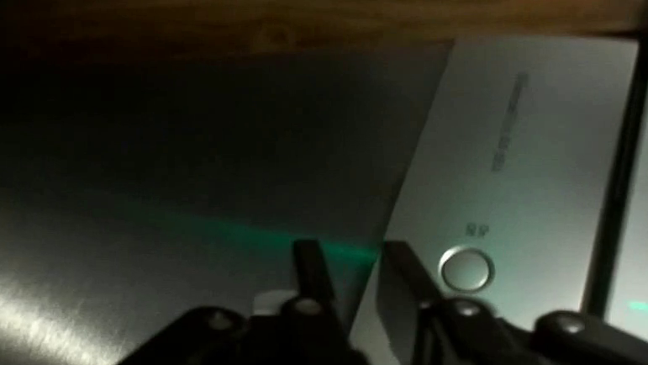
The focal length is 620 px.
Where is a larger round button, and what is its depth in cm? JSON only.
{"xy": [465, 264], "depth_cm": 28.6}
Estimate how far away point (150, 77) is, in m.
0.510
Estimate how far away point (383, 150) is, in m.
0.349
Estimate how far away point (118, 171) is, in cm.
46.6
